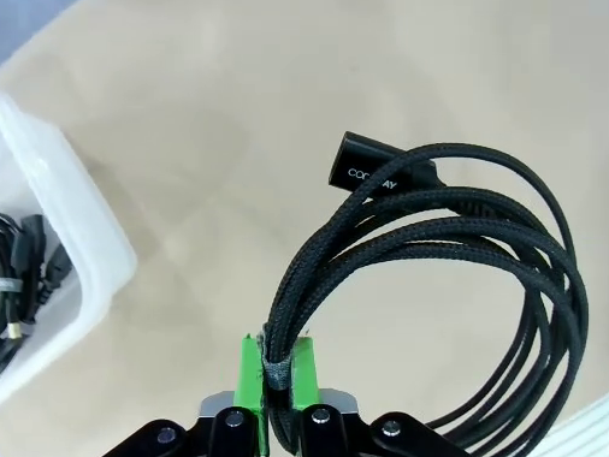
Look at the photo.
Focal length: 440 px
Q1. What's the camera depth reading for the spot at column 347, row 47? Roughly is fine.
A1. That's 343 millimeters.

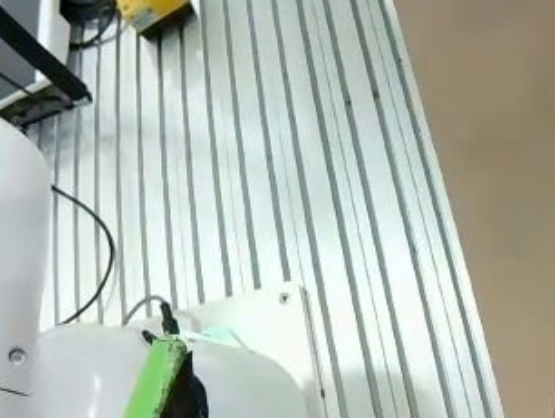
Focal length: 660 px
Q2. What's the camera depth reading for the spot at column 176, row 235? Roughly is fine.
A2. That's 668 millimeters.

